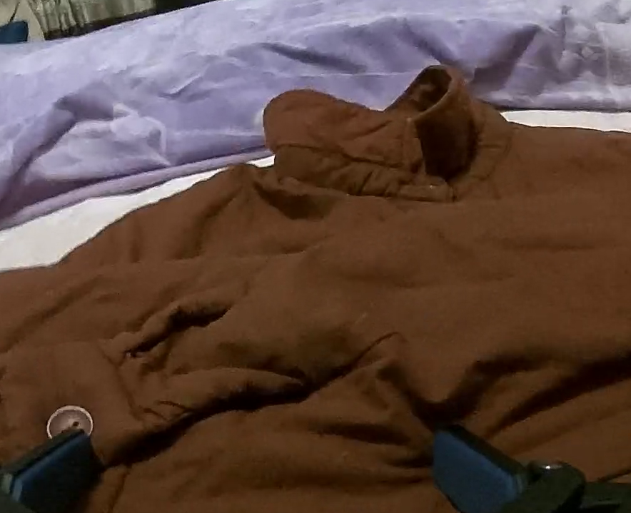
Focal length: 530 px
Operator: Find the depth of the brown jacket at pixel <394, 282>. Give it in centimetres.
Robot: 18.6 cm.
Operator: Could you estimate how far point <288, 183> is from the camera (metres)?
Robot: 0.268 m.
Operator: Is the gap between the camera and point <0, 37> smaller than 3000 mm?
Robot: Yes.
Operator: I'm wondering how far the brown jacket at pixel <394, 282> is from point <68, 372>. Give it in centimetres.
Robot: 12.1 cm.
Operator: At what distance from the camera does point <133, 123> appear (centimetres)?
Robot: 39.6 cm.
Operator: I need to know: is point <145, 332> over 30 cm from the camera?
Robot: No.
